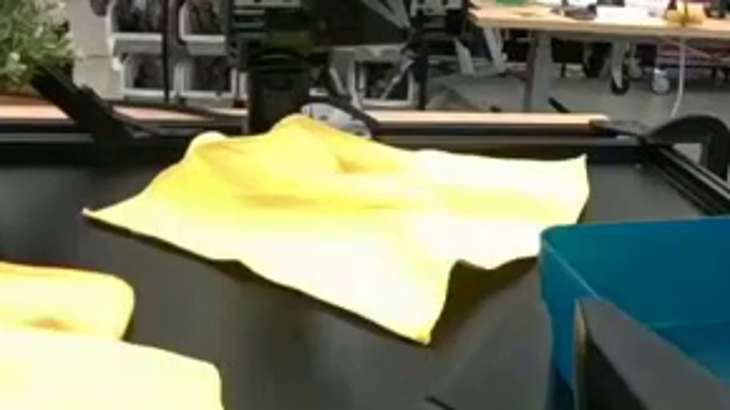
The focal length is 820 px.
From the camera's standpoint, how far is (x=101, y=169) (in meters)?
0.716

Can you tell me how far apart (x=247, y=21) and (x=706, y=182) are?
0.407m

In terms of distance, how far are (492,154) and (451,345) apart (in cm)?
34.7

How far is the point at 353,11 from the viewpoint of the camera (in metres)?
0.540

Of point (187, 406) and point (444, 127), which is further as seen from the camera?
point (444, 127)

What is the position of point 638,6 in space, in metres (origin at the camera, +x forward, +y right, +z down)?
(2.471, 0.864, -0.629)

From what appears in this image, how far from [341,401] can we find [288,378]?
1.29 inches

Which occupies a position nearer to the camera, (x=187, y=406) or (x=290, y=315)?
(x=187, y=406)

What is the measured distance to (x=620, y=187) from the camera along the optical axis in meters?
0.711

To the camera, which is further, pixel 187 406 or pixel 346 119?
pixel 346 119

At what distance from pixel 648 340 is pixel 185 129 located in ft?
2.340

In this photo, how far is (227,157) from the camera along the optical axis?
632mm

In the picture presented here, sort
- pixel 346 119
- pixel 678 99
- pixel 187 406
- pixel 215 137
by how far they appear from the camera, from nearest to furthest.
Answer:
pixel 187 406
pixel 215 137
pixel 346 119
pixel 678 99

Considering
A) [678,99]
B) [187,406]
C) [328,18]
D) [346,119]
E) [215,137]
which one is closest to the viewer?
[187,406]

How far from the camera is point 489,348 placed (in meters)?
0.086

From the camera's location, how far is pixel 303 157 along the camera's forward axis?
65.7 cm

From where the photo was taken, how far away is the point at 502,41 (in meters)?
3.701

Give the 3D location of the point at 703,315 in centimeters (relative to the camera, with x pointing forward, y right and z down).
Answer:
(47.0, 20.5, 6.7)

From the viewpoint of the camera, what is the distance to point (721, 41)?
2.288 m

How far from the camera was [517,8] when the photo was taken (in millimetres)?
2381

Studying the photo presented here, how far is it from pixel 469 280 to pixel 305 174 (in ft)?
0.553

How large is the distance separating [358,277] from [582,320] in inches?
16.77

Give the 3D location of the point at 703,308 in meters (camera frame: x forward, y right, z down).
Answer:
(0.468, 0.204, 0.063)
